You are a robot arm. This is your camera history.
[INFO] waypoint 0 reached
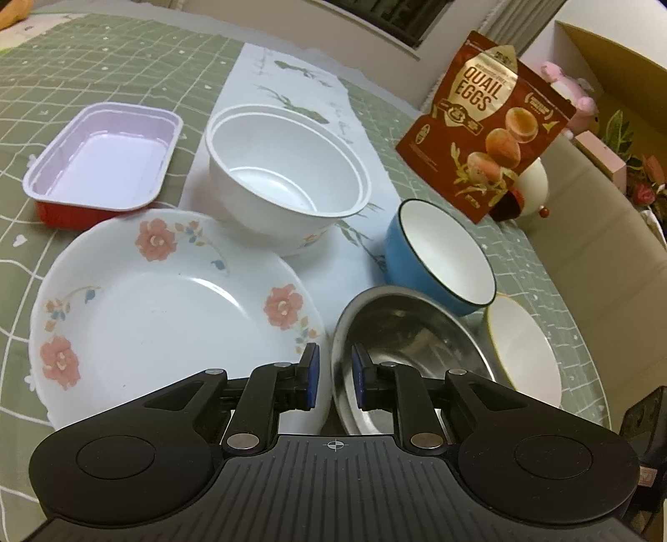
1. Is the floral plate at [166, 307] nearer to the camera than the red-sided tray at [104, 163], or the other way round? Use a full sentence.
Looking at the red-sided tray at [104, 163] and the floral plate at [166, 307], the camera sits closer to the floral plate.
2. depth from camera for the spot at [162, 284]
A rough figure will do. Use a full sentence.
The range from the camera to the spot at [162, 284] is 19 cm.
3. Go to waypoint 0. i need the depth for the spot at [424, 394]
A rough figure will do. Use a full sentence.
Relative to the camera, the spot at [424, 394] sits at a depth of 8 cm.
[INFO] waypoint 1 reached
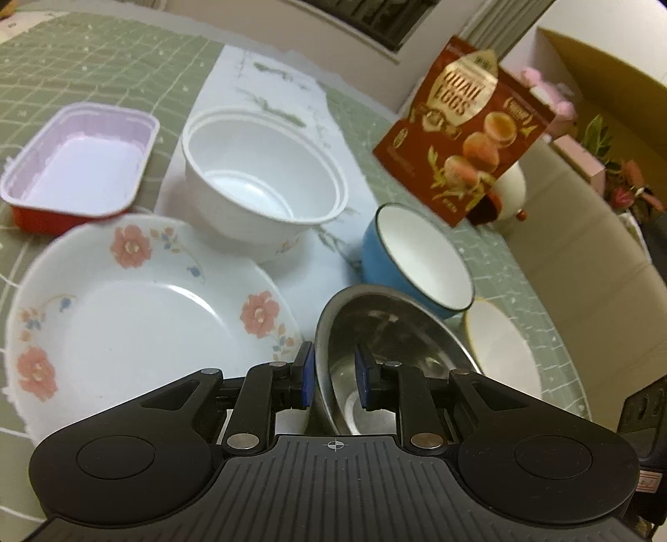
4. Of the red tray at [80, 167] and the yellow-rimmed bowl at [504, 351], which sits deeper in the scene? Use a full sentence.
Of the two, the red tray at [80, 167] and the yellow-rimmed bowl at [504, 351], the farther is the yellow-rimmed bowl.
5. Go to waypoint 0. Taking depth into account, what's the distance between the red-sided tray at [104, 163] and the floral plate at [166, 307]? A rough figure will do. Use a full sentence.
The estimated distance from the floral plate at [166, 307] to the red-sided tray at [104, 163] is 17 cm.
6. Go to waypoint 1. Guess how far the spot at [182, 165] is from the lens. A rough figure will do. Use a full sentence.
The range from the camera to the spot at [182, 165] is 28 cm.
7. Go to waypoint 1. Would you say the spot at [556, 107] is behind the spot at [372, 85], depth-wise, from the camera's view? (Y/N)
N
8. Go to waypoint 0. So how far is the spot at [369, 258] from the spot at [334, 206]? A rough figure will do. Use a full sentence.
A string stretched from the spot at [369, 258] to the spot at [334, 206] would measure 8 cm.
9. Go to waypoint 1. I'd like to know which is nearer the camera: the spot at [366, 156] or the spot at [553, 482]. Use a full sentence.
Weighing the spot at [366, 156] against the spot at [553, 482] for camera distance, the nearer is the spot at [553, 482].
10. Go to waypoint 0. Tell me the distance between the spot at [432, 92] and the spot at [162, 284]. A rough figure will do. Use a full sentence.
The estimated distance from the spot at [162, 284] to the spot at [432, 92] is 219 cm.
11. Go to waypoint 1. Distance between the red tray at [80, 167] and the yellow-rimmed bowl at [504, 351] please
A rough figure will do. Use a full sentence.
The straight-line distance between the red tray at [80, 167] and the yellow-rimmed bowl at [504, 351] is 51 cm.
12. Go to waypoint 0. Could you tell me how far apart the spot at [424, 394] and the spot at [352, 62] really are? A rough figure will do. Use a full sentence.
Between the spot at [424, 394] and the spot at [352, 62], the distance is 217 cm.
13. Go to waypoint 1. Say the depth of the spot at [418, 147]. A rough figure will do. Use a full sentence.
The distance between the lens and the spot at [418, 147] is 58 cm.
